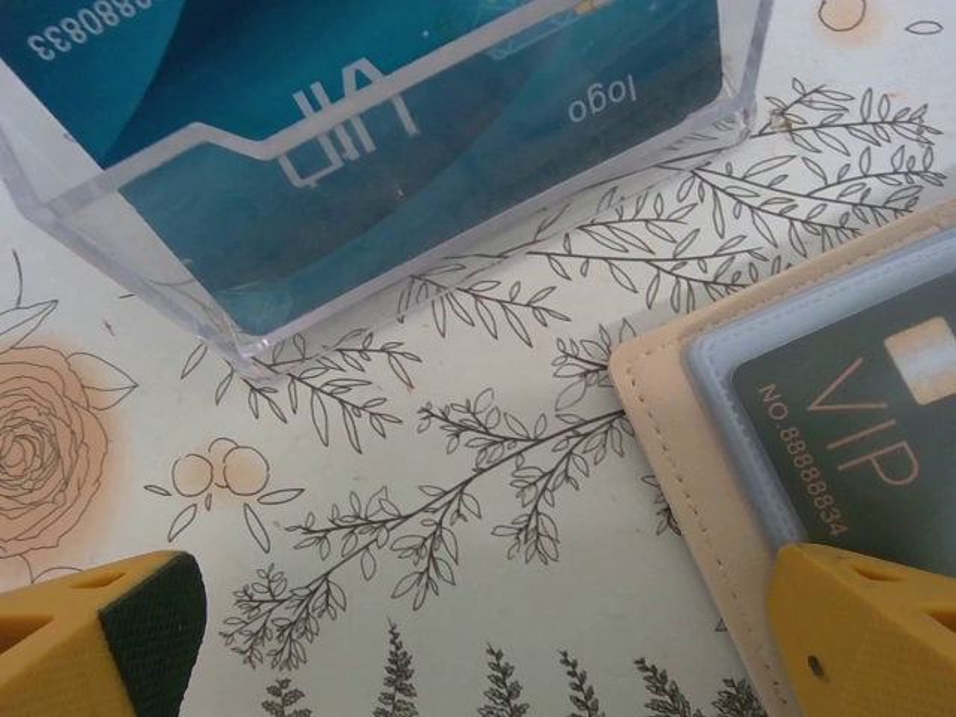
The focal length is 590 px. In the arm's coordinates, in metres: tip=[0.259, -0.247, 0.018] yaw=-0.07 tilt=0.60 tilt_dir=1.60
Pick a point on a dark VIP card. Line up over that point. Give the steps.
Dark VIP card: pixel (847, 404)
Where the gripper would land: (488, 564)
Gap right in the picture ≈ 0.058 m
Gap up in the picture ≈ 0.026 m
Picture right, in the arm's axes = (cos(yaw), sin(yaw)) = (cos(-0.07), sin(-0.07)) = (0.998, -0.070)
Picture up, in the arm's axes = (-sin(yaw), cos(yaw)) = (0.070, 0.998)
Move = gap right * picture right + gap up * picture up = 0.058 * (0.998, -0.070) + 0.026 * (0.070, 0.998) = (0.060, 0.022) m
Target = tip + move = (0.259, -0.247) + (0.060, 0.022) = (0.319, -0.225) m
Length of the move = sqrt(0.060^2 + 0.022^2) = 0.064 m
Lined up to begin with (within 0.02 m)? 0.064 >= 0.02, so no
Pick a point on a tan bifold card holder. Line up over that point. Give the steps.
Tan bifold card holder: pixel (681, 436)
Where the gripper would land: (488, 564)
Gap right in the picture ≈ 0.035 m
Gap up in the picture ≈ 0.021 m
Picture right, in the arm's axes = (cos(yaw), sin(yaw)) = (cos(-0.07), sin(-0.07)) = (0.998, -0.070)
Picture up, in the arm's axes = (-sin(yaw), cos(yaw)) = (0.070, 0.998)
Move = gap right * picture right + gap up * picture up = 0.035 * (0.998, -0.070) + 0.021 * (0.070, 0.998) = (0.036, 0.019) m
Target = tip + move = (0.259, -0.247) + (0.036, 0.019) = (0.295, -0.228) m
Length of the move = sqrt(0.036^2 + 0.019^2) = 0.041 m
Lined up to begin with (within 0.02 m)? 0.041 >= 0.02, so no
